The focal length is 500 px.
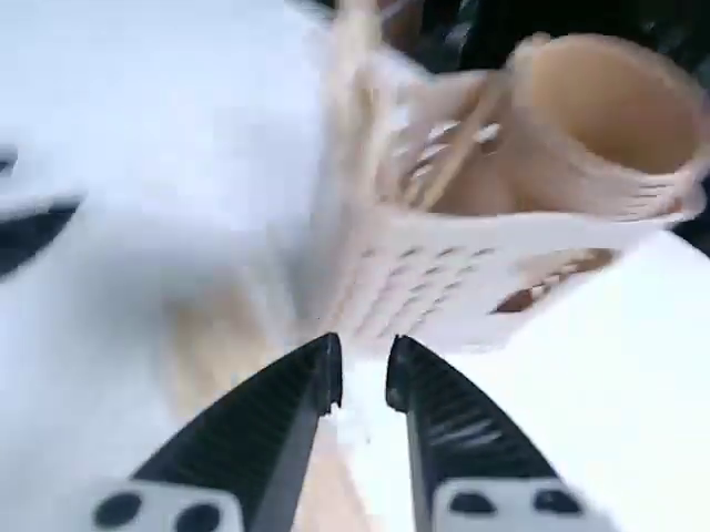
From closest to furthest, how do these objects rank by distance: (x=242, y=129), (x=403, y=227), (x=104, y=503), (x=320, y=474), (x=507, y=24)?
1. (x=104, y=503)
2. (x=403, y=227)
3. (x=320, y=474)
4. (x=242, y=129)
5. (x=507, y=24)

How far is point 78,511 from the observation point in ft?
0.23

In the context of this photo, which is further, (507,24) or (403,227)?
(507,24)

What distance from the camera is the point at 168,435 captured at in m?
0.26

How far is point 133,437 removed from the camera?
25.7 centimetres

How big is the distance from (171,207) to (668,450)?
356 mm

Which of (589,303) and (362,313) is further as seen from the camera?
(589,303)

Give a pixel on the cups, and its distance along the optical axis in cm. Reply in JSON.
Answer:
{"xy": [605, 104], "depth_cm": 20.8}

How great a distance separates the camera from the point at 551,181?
184 millimetres

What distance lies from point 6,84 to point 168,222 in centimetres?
16.1

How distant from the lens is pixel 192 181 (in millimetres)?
342

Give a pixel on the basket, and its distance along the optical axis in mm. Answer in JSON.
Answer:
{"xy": [445, 278], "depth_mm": 218}

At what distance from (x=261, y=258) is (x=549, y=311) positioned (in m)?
0.20

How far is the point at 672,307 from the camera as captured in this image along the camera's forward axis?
0.38m

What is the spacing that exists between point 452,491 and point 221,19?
448 millimetres

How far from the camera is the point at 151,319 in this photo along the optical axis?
29.0 centimetres

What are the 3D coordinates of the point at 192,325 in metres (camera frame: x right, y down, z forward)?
(-0.101, 0.035, 0.293)

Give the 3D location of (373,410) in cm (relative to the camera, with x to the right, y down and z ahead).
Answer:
(0.5, 8.4, 29.0)

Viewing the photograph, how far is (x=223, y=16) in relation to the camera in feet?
1.41
